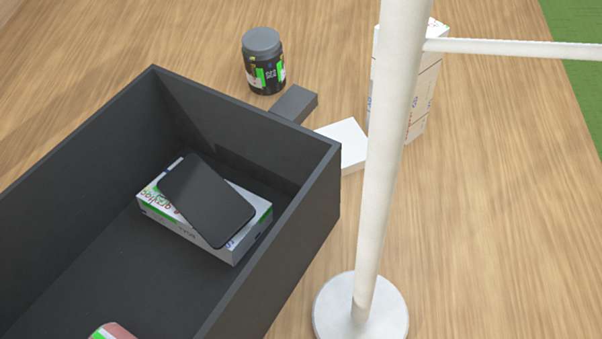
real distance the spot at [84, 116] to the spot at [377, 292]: 604 millimeters
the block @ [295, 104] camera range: 744 millimeters
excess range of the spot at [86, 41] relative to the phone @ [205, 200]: 343 millimeters
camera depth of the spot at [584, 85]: 2070 millimeters
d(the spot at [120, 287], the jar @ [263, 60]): 410 millimeters
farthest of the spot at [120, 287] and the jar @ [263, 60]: The jar @ [263, 60]
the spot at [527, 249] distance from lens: 596 millimeters
